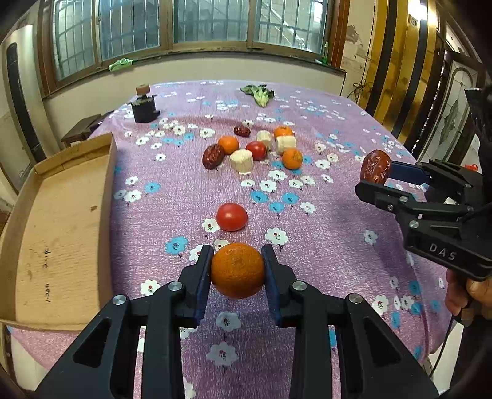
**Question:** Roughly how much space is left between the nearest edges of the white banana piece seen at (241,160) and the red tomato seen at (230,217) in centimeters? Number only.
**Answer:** 8.1

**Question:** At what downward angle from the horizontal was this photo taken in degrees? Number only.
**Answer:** 48

